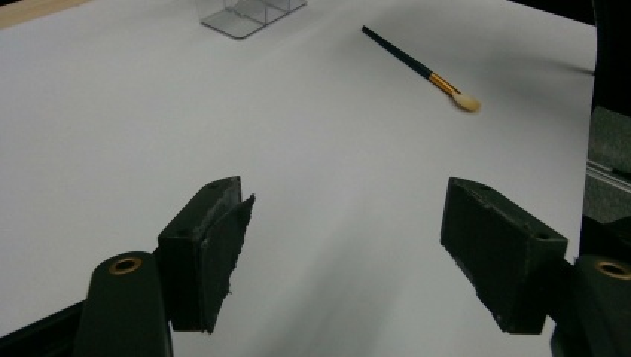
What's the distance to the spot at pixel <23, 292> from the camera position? approx. 16.2 cm
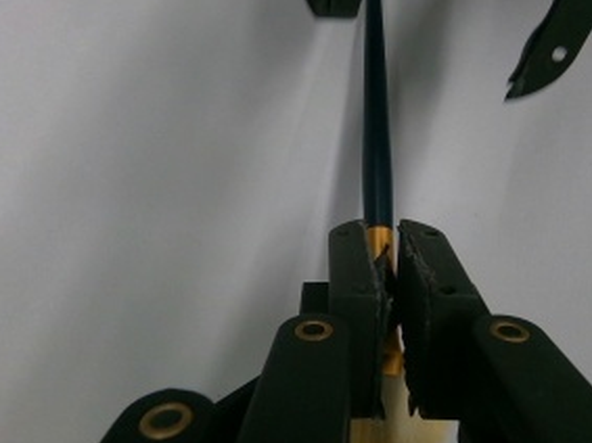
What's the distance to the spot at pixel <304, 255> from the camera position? approx. 13.2 cm
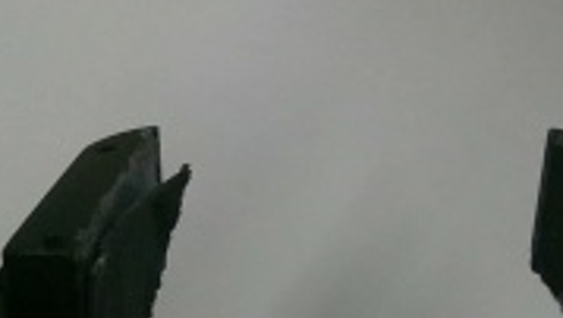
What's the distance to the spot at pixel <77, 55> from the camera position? approx. 23.3 cm
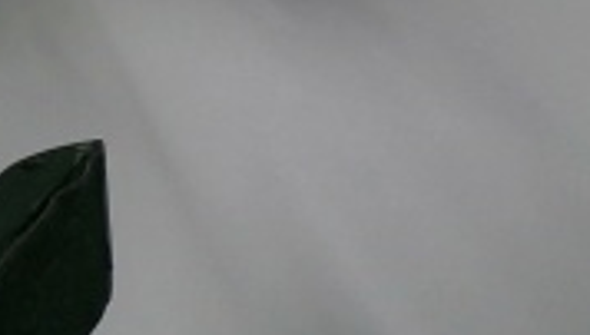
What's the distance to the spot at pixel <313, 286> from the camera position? approx. 19.8 cm
